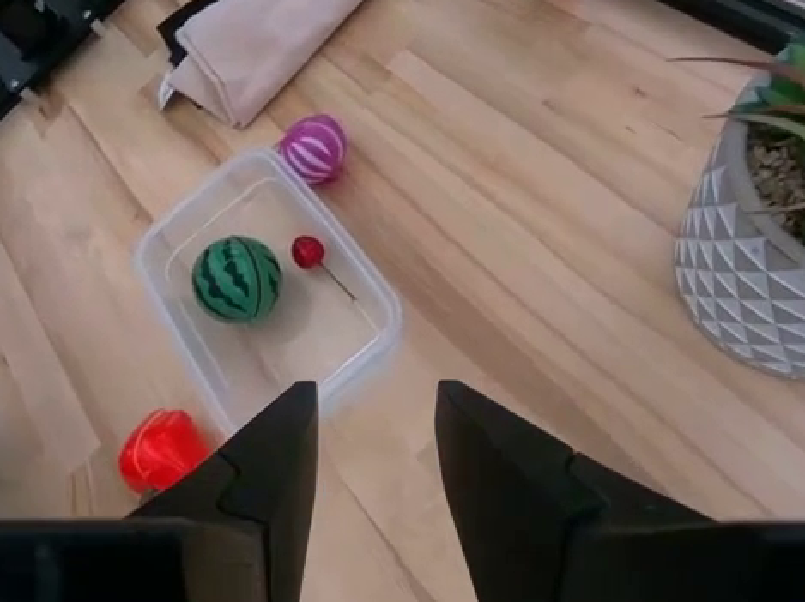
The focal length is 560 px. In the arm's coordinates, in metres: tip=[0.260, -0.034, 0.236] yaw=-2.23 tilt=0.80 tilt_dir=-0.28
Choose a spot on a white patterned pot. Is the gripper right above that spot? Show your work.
White patterned pot: at (785, 309)
Spot straight below the gripper: (504, 484)
Offset right in the picture ≈ 0.129 m
Offset up in the picture ≈ 0.062 m
Picture right, in the arm's axes = (cos(yaw), sin(yaw)) = (cos(-2.23), sin(-2.23)) = (-0.612, -0.790)
Picture up, in the arm's axes = (-sin(yaw), cos(yaw)) = (0.790, -0.612)
Move = offset right × picture right + offset up × picture up = 0.129 × (-0.612, -0.790) + 0.062 × (0.790, -0.612) = (-0.030, -0.140) m
Goal = tip + move = (0.260, -0.034) + (-0.030, -0.140) = (0.230, -0.174) m
Distance to move = √((-0.030)² + (-0.140)²) = 0.143 m
Lined up (within 0.02 m)? 0.143 ≥ 0.02, so no
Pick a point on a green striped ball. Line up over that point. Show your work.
Green striped ball: at (236, 271)
Spot straight below the gripper: (504, 484)
Offset right in the picture ≈ -0.151 m
Offset up in the picture ≈ 0.134 m
Picture right, in the arm's axes = (cos(yaw), sin(yaw)) = (cos(-2.23), sin(-2.23)) = (-0.612, -0.790)
Picture up, in the arm's axes = (-sin(yaw), cos(yaw)) = (0.790, -0.612)
Move = offset right × picture right + offset up × picture up = -0.151 × (-0.612, -0.790) + 0.134 × (0.790, -0.612) = (0.198, 0.037) m
Goal = tip + move = (0.260, -0.034) + (0.198, 0.037) = (0.458, 0.003) m
Distance to move = √(0.198² + 0.037²) = 0.201 m
Lined up before moving (within 0.02 m)? 0.201 ≥ 0.02, so no
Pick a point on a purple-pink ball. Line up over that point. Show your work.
Purple-pink ball: at (314, 141)
Spot straight below the gripper: (504, 484)
Offset right in the picture ≈ -0.103 m
Offset up in the picture ≈ 0.236 m
Picture right, in the arm's axes = (cos(yaw), sin(yaw)) = (cos(-2.23), sin(-2.23)) = (-0.612, -0.790)
Picture up, in the arm's axes = (-sin(yaw), cos(yaw)) = (0.790, -0.612)
Move = offset right × picture right + offset up × picture up = -0.103 × (-0.612, -0.790) + 0.236 × (0.790, -0.612) = (0.249, -0.063) m
Goal = tip + move = (0.260, -0.034) + (0.249, -0.063) = (0.509, -0.097) m
Distance to move = √(0.249² + (-0.063)²) = 0.257 m
Lined up before moving (within 0.02 m)? 0.257 ≥ 0.02, so no
